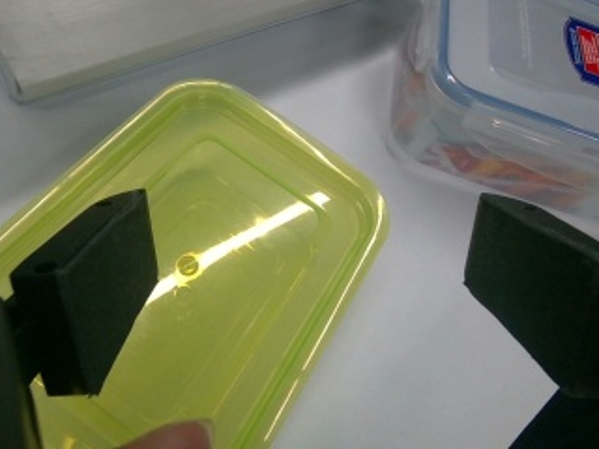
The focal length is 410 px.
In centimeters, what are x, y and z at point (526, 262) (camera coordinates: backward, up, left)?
(-8.7, -0.8, -4.8)

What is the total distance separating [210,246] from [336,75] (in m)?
0.147

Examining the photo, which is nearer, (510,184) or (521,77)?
(521,77)

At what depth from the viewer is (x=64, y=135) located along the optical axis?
199mm

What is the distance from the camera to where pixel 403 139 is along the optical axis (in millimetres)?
243

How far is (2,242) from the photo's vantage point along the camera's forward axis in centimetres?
12.7

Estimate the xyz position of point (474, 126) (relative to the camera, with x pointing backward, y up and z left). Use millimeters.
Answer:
(-204, 49, -86)

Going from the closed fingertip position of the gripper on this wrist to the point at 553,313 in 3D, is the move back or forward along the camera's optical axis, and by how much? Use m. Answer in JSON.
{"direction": "back", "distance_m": 0.026}

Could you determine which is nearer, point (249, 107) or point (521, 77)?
point (249, 107)

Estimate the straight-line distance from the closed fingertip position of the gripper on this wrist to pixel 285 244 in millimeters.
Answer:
100

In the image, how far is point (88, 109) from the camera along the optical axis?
20.8 centimetres

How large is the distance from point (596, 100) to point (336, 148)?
13.5 centimetres

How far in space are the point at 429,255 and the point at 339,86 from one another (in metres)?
0.122

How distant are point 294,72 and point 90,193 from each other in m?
0.160

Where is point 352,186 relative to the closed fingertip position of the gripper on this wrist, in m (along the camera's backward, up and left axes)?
(-0.065, 0.012, -0.022)

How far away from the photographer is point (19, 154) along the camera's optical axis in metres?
0.189

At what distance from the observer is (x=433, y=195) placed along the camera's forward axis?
249 millimetres

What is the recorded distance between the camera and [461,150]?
225 millimetres

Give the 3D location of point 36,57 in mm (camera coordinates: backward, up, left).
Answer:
(-198, 84, 132)

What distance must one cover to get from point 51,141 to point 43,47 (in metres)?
0.050

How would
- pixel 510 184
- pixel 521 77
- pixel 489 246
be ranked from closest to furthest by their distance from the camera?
pixel 489 246
pixel 521 77
pixel 510 184

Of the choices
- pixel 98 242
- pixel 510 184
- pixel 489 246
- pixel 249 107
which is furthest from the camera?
pixel 510 184

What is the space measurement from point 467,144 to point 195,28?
0.546ft

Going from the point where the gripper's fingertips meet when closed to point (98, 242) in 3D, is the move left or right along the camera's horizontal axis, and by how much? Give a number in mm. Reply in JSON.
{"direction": "left", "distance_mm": 40}

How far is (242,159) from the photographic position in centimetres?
17.2

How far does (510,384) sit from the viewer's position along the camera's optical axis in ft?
0.693

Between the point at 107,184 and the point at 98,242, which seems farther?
the point at 107,184
